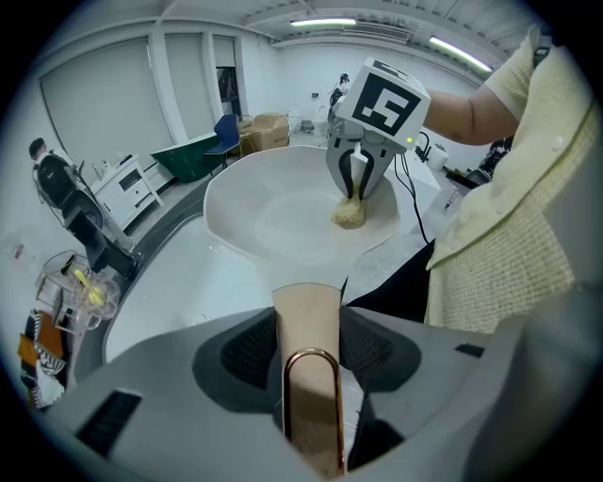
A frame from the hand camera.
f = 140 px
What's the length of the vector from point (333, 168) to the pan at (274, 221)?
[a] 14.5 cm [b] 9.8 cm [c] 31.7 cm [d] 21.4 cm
[a] 14.5 cm
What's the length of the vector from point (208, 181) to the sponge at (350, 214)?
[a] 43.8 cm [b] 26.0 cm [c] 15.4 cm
[a] 43.8 cm
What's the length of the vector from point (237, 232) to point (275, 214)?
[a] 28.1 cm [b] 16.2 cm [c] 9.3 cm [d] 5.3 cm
[c] 9.3 cm
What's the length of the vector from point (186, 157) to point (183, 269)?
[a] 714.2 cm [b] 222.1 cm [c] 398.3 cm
[b] 222.1 cm
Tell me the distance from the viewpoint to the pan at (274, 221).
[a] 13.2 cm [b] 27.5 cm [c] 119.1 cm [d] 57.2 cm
[b] 27.5 cm
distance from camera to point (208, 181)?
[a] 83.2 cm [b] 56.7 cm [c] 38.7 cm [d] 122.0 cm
[c] 38.7 cm
